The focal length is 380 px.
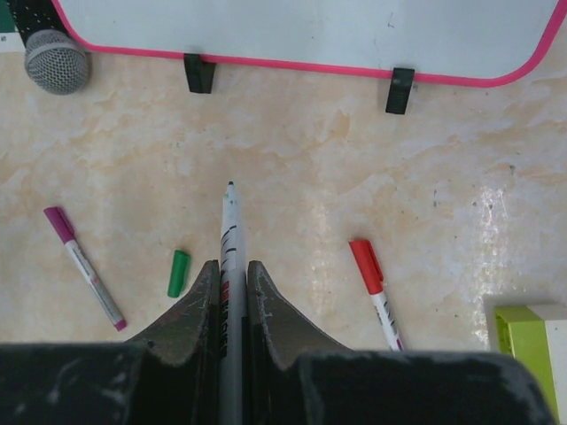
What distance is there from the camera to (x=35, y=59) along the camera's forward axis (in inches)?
11.77

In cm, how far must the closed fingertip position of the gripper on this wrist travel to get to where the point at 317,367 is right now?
11.8

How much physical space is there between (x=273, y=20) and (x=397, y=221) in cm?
16.5

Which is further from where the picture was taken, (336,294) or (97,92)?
(97,92)

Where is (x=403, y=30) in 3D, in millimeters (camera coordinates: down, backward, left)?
(-108, -234, -71)

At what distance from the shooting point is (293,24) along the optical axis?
9.89 inches

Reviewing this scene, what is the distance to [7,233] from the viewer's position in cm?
38.3

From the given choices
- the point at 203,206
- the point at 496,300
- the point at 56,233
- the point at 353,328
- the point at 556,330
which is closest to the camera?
the point at 556,330

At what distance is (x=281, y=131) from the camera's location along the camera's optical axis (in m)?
0.305

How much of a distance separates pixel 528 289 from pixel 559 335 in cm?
3.8

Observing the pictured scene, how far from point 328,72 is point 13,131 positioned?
0.327 m

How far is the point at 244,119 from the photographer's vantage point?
0.311 metres

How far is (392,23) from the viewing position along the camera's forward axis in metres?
0.233

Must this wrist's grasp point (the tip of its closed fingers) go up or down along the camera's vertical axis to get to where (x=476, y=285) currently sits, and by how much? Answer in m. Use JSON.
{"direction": "down", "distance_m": 0.030}

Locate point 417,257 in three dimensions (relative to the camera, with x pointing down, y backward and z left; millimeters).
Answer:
(32, -287, -97)

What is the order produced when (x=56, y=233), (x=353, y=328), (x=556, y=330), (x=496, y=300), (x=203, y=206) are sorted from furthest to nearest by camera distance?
(x=56, y=233) > (x=203, y=206) > (x=353, y=328) > (x=496, y=300) > (x=556, y=330)

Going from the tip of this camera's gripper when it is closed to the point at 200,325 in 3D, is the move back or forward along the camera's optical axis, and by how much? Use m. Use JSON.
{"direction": "back", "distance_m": 0.069}

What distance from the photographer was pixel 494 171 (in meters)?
0.272

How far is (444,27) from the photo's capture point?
0.743 ft

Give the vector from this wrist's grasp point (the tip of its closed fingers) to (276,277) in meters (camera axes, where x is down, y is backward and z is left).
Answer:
(0.032, -0.166, -0.012)

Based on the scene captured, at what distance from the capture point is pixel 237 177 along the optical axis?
1.037ft

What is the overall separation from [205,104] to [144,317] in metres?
0.202

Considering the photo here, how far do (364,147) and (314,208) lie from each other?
0.059 m

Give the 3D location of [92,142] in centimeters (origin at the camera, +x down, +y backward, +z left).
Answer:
(-6.6, -34.9, 18.2)

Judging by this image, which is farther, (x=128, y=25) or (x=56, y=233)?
(x=56, y=233)

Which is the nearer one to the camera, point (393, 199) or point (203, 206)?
point (393, 199)

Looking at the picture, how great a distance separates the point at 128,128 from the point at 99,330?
19.9cm
